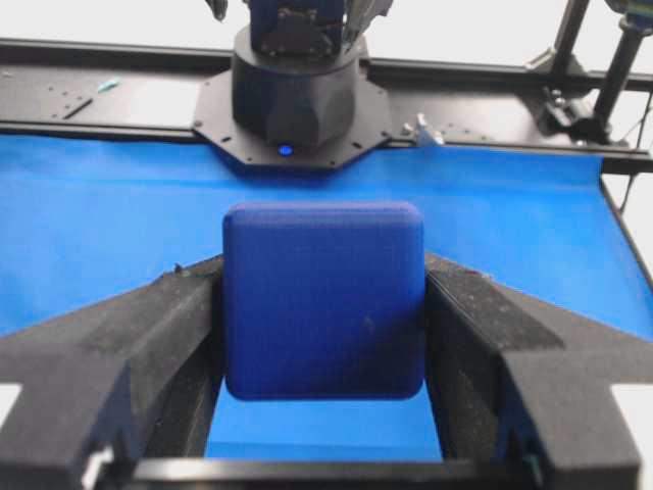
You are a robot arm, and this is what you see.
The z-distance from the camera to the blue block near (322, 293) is 13.7 cm.
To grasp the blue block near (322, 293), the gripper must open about 4.2 cm.
